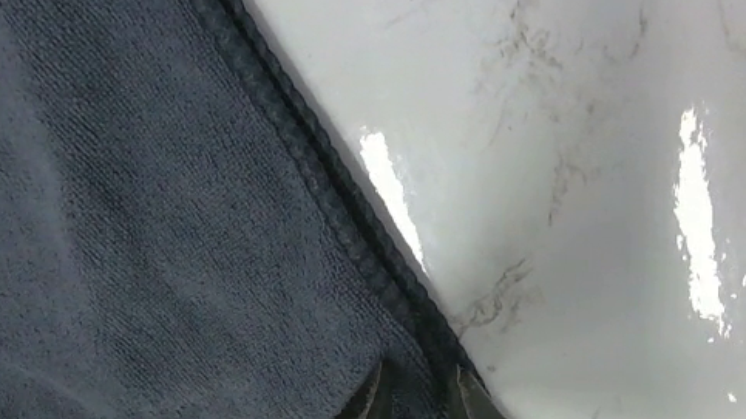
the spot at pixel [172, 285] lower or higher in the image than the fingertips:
Higher
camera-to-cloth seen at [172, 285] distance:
16.0 centimetres
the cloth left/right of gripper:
Left
